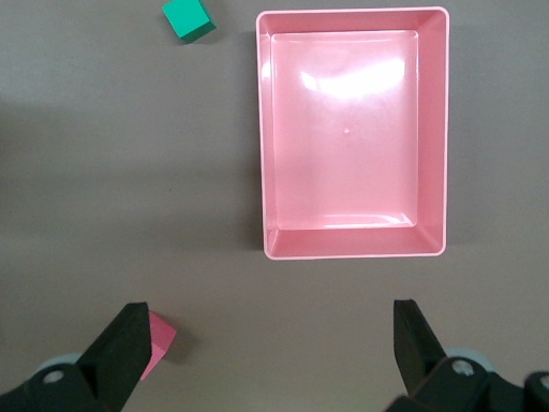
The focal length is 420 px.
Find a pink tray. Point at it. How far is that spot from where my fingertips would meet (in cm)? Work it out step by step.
Where the fingertips would meet: at (272, 307), depth ≈ 16.4 cm
Pink tray: at (353, 79), depth ≈ 61.7 cm
Forward = object depth − fingertip depth = 61.7 − 16.4 = 45.3 cm
Right of the fingertips ≈ 9.1 cm
Down from the fingertips ≈ -17.3 cm
Total distance = √(forward² + right² + down²) = √(45.3² + 9.1² + (-17.3)²) = 49.3 cm
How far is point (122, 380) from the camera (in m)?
0.127
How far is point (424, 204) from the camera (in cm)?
61.3
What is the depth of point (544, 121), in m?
0.622
